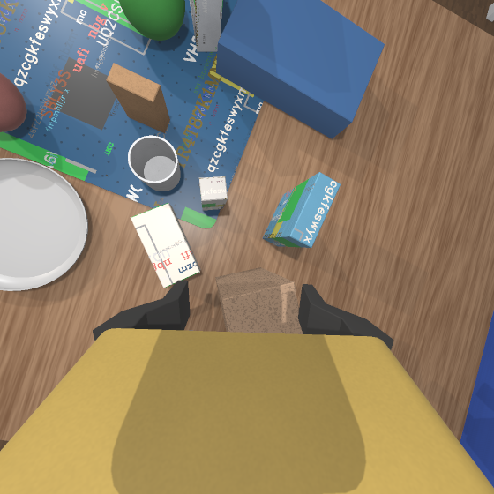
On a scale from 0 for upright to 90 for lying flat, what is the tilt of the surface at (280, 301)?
90°
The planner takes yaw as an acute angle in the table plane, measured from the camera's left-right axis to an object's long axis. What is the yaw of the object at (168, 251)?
66°
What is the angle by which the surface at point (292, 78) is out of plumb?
90°
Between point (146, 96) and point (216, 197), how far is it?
4 inches
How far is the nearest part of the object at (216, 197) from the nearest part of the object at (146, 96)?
3 inches
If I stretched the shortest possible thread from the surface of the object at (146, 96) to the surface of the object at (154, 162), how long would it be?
1 inch
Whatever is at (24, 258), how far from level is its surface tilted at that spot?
0°
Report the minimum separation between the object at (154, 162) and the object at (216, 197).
1 inch
